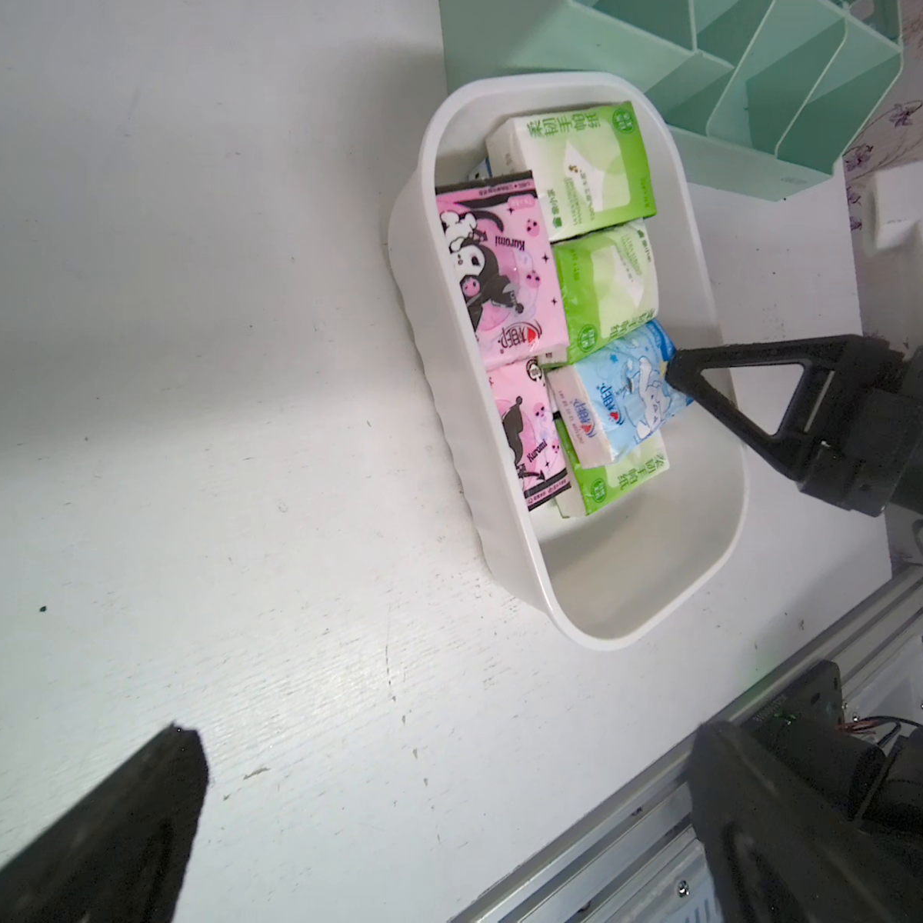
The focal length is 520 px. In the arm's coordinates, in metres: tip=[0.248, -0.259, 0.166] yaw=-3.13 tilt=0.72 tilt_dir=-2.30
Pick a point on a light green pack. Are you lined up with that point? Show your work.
Light green pack: at (580, 151)
Spot straight below the gripper: (270, 590)
Offset right in the image ≈ 0.125 m
Offset up in the image ≈ 0.191 m
Image right, in the arm's axes = (cos(yaw), sin(yaw)) = (cos(-3.13), sin(-3.13)) = (-1.000, -0.012)
Image up, in the arm's axes = (-sin(yaw), cos(yaw)) = (0.012, -1.000)
Move = offset right * image right + offset up * image up = 0.125 * (-1.000, -0.012) + 0.191 * (0.012, -1.000) = (-0.123, -0.193) m
Goal = tip + move = (0.248, -0.259) + (-0.123, -0.193) = (0.125, -0.452) m
Distance to move = sqrt((-0.123)^2 + (-0.193)^2) = 0.229 m
Lined up (within 0.02 m)? 0.229 >= 0.02, so no
